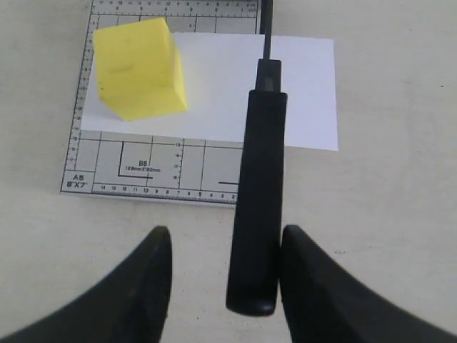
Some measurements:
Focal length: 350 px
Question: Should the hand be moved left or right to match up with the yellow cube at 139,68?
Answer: left

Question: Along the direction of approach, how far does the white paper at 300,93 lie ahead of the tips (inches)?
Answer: 9.3 in

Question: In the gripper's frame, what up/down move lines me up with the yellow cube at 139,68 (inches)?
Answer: up by 1.5 in

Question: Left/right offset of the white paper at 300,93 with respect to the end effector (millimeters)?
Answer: right by 73 mm

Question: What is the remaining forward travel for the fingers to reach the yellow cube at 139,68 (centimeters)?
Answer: 18.7 cm

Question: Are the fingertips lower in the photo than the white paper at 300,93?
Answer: yes

